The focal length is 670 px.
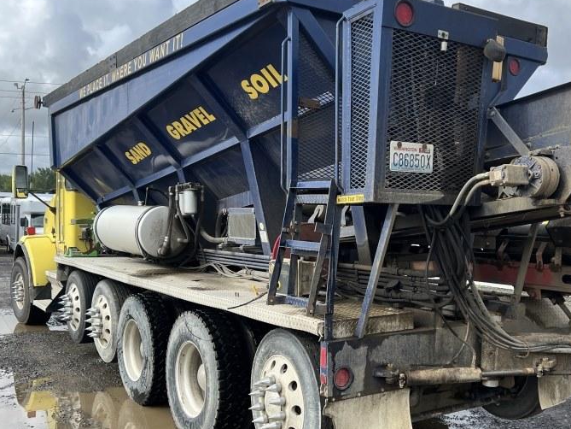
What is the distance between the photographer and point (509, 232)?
4.82 m

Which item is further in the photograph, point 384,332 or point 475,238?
point 475,238

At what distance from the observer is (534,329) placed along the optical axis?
14.2ft

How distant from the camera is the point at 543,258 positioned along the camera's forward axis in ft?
14.9

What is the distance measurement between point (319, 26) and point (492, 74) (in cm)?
119

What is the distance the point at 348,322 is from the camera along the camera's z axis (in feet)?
12.1

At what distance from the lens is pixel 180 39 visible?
5584mm

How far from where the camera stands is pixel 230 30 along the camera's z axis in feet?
16.2

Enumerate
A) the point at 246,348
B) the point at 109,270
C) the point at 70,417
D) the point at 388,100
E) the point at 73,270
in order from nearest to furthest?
1. the point at 388,100
2. the point at 246,348
3. the point at 70,417
4. the point at 109,270
5. the point at 73,270

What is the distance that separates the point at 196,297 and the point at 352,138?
1834mm

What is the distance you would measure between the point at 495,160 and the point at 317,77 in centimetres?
133

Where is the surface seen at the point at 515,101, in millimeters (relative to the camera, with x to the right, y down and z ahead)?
(1337, -660, 3829)

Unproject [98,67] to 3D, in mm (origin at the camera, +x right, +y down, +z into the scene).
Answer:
(-1986, -1567, 7390)

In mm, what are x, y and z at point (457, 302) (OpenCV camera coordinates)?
(1056, 541, 4002)

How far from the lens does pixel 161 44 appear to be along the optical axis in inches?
233

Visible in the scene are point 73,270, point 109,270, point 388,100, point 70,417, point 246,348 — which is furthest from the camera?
point 73,270

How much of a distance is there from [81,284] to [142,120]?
2.42m

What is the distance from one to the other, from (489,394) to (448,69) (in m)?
2.19

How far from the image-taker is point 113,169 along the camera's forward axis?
26.1ft

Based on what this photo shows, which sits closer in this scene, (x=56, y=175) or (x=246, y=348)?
(x=246, y=348)

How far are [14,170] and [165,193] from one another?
3.37 metres

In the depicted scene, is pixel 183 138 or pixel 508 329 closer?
pixel 508 329

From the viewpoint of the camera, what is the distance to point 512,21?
483cm
